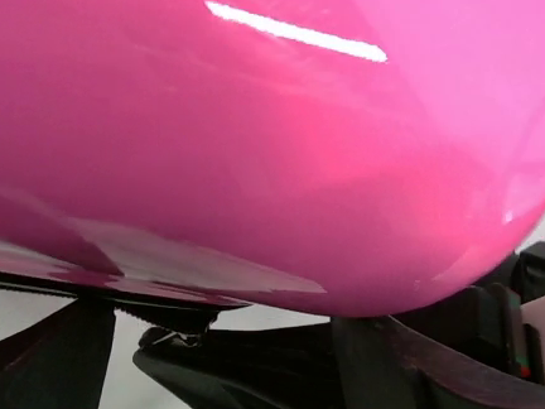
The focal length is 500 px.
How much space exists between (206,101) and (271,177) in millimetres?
15

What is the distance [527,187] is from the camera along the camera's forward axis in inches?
3.40

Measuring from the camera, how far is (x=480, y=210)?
0.08m

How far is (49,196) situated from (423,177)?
5.4cm

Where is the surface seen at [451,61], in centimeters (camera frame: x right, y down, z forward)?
(2.5, -2.0, 7.2)

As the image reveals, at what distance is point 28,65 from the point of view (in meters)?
0.06

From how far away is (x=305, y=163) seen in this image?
0.07 meters

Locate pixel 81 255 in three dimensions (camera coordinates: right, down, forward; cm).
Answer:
(-3.2, 0.9, 8.1)

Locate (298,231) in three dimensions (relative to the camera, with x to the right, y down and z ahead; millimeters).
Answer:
(4, 4, 77)

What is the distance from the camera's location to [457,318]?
159mm

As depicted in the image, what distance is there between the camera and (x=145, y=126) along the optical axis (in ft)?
0.20

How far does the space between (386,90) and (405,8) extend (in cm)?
1.0

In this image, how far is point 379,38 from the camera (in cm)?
6.6

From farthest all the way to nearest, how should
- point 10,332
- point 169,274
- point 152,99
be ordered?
point 10,332, point 169,274, point 152,99

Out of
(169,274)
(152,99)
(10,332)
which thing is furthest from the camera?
(10,332)

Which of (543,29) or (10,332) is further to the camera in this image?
(10,332)

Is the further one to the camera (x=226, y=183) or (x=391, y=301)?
(x=391, y=301)

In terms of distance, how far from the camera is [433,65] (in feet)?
0.23

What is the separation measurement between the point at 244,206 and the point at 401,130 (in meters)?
0.03

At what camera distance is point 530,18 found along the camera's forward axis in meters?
0.07

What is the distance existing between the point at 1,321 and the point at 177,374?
121mm

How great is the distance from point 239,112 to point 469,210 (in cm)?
4.3

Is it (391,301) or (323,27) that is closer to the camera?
(323,27)
